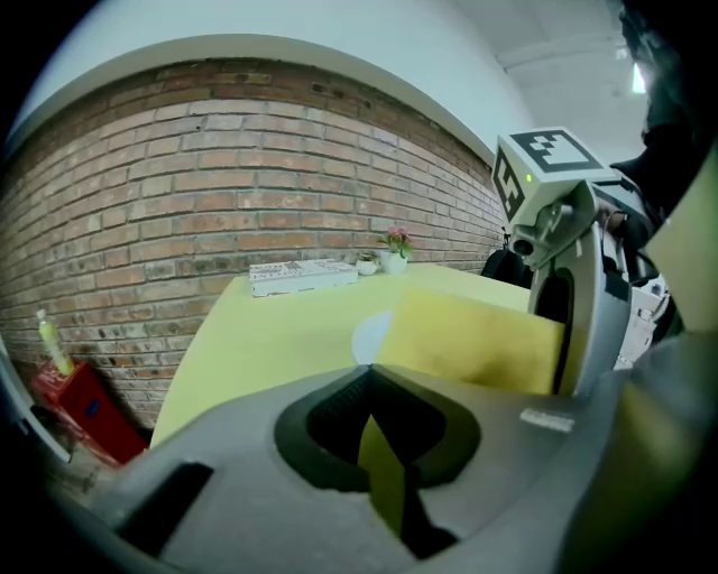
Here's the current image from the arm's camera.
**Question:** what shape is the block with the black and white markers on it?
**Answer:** Cube-like

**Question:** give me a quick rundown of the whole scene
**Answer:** A gripper is reaching over a pale yellow-green table that stands against a brick wall. Small potted plants and a white patterned box sit at the back of the table, with a yellow cloth-like sheet and a white round item nearer the gripper. Another gripper with black-and-white markers on it is on the right, and a red object is down on the left.

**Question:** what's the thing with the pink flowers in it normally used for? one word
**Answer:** Decoration

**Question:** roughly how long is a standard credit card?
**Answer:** A standard credit card is about 8.6 cm long.

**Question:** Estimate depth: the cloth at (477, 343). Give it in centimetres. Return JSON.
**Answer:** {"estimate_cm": 9.5}

